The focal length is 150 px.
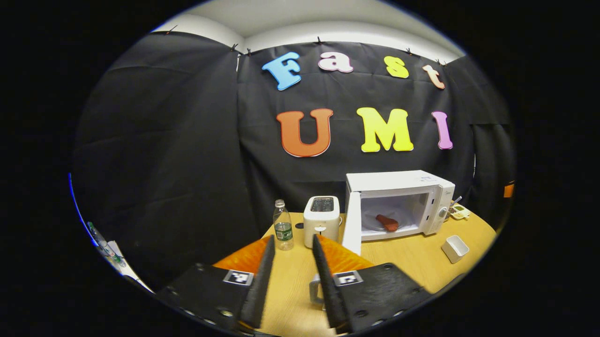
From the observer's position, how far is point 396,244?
0.396 meters

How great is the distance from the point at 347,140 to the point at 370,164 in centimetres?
20.0

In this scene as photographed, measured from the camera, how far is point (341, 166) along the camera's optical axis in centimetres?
77.8

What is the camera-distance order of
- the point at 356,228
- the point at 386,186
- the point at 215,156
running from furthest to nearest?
the point at 215,156 > the point at 386,186 > the point at 356,228

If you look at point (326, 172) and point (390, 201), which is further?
point (326, 172)

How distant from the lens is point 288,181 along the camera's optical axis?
0.809 m

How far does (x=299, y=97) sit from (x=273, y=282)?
0.950 meters

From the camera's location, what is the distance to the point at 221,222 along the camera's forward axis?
0.682m

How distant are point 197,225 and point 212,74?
92.2cm

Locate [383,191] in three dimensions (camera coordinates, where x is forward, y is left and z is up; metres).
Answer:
(0.381, -0.245, -0.065)

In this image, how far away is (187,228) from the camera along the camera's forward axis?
0.528m

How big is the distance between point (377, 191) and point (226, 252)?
85.3cm

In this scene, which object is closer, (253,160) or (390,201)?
(390,201)

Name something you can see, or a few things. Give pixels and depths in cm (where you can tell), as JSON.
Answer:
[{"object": "white toaster", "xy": [321, 220], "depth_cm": 42.3}, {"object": "water bottle", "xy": [282, 225]}, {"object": "white microwave", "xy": [398, 182], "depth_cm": 42.3}]

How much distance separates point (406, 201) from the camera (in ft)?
1.705

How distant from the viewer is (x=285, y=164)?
0.802 metres

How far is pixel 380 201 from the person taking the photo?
60.6cm

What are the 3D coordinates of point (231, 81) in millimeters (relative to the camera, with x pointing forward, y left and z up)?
(674, 400, 611)
